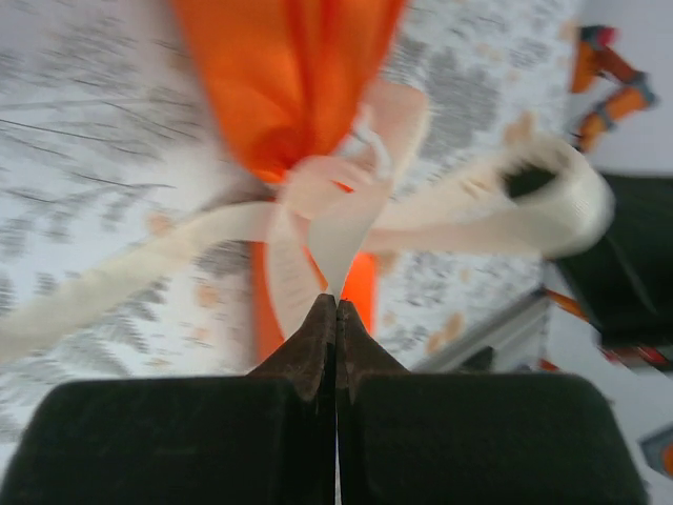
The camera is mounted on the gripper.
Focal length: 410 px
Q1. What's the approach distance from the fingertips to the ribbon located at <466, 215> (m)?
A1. Around 0.050 m forward.

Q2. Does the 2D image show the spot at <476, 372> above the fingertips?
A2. No.

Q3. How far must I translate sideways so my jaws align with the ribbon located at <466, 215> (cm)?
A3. 5.8 cm right, roughly.

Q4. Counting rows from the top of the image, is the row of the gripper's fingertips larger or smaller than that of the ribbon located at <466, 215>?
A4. The row number is larger for the gripper's fingertips.

